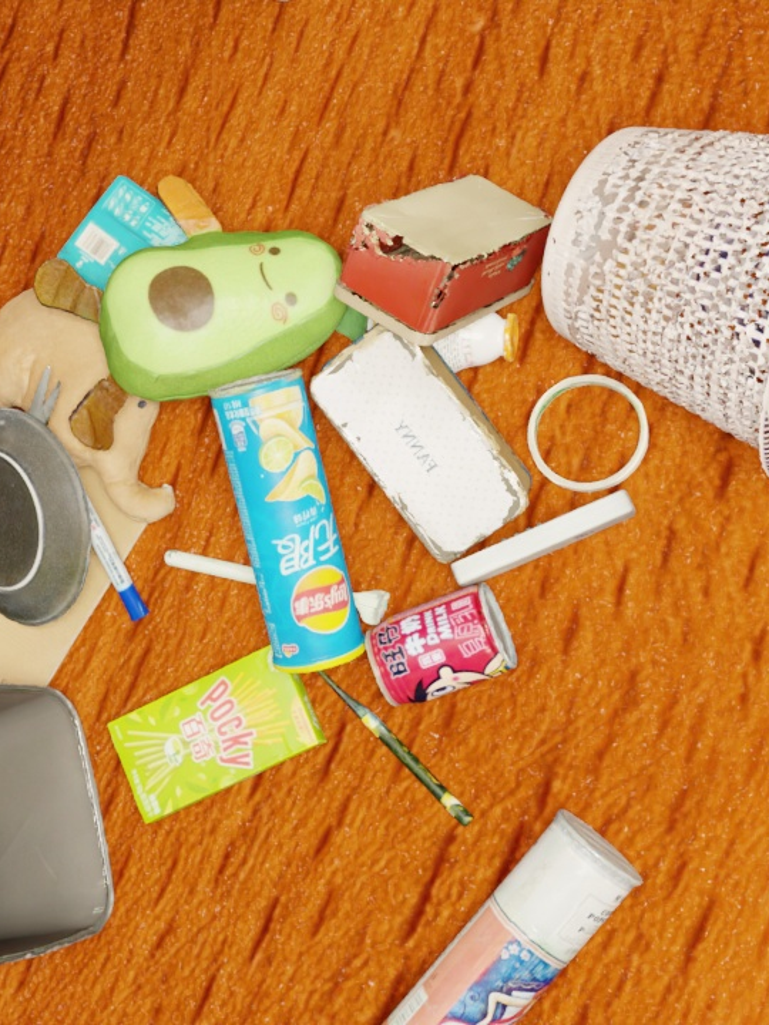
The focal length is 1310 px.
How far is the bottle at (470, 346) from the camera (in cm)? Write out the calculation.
Edge pixels: (432, 347), (519, 329)
Physical size ≈ 6.6 cm
Apparent size = sqrt((519 - 432)^2 + (347 - 329)^2) = 89 px
Distance from the camera = focal length * physical size / apparent size = 1310 * 6.6 / 89 = 97.1 cm
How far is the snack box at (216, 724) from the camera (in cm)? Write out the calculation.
Edge pixels: (124, 771), (305, 687)
Physical size ≈ 15.4 cm
Apparent size = sqrt((305 - 124)^2 + (771 - 687)^2) = 200 px
Distance from the camera = focal length * physical size / apparent size = 1310 * 15.4 / 200 = 100.9 cm
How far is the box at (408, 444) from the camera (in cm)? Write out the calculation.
Edge pixels: (349, 345), (492, 534)
Physical size ≈ 17.1 cm
Apparent size = sqrt((492 - 349)^2 + (534 - 345)^2) = 237 px
Distance from the camera = focal length * physical size / apparent size = 1310 * 17.1 / 237 = 94.5 cm
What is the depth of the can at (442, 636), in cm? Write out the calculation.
Edge pixels: (373, 674), (505, 622)
Physical size ≈ 10.2 cm
Apparent size = sqrt((505 - 373)^2 + (674 - 622)^2) = 142 px
Distance from the camera = focal length * physical size / apparent size = 1310 * 10.2 / 142 = 94.1 cm
